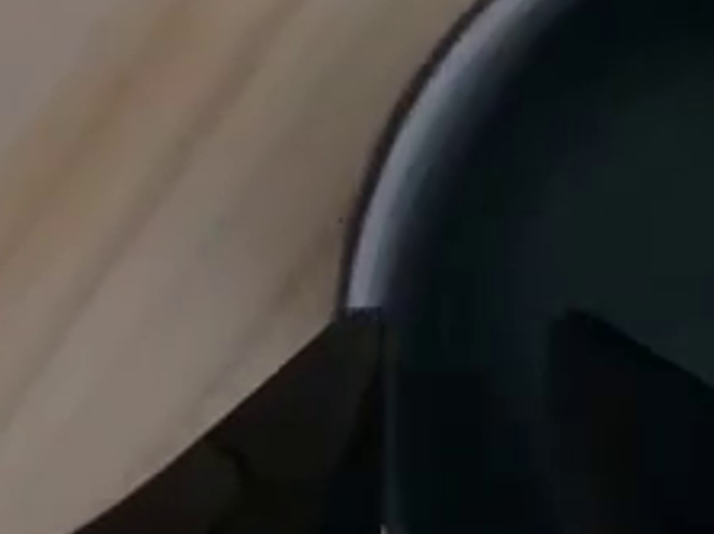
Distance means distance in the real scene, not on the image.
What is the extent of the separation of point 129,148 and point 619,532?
0.539 feet

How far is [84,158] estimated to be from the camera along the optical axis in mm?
224

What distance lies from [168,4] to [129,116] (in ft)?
0.084

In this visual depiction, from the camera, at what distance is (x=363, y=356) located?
9.2 centimetres

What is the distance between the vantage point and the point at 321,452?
0.074 metres

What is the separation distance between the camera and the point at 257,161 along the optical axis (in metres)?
0.231

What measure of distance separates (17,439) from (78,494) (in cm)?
1.8

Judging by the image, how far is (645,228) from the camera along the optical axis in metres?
0.193

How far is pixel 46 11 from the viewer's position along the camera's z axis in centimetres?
21.7

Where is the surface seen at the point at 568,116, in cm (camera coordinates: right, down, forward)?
(3.7, -2.7, 18.0)

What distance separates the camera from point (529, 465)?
18.4cm

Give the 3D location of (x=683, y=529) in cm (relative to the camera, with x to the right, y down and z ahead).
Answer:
(2.3, 1.8, 7.2)

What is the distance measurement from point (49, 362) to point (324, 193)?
71mm

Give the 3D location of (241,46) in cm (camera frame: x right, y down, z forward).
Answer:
(-2.5, -4.9, 22.6)

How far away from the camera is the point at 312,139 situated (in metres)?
0.233

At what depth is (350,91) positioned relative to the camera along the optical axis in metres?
0.233
